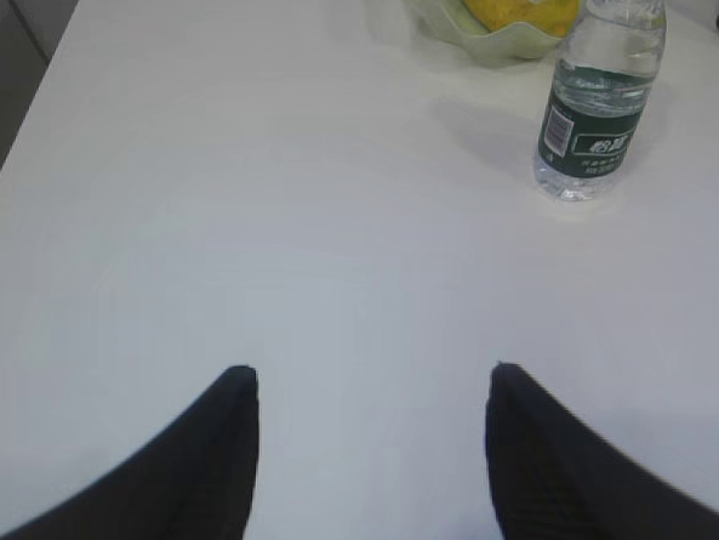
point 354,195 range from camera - 446 mm
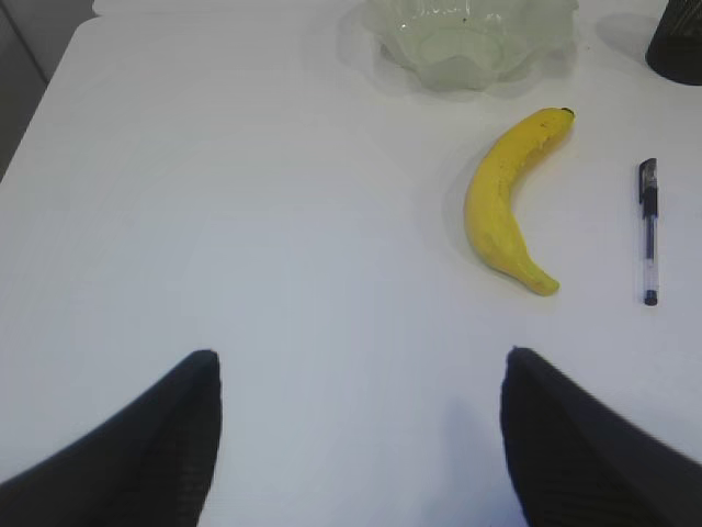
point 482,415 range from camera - 350 mm
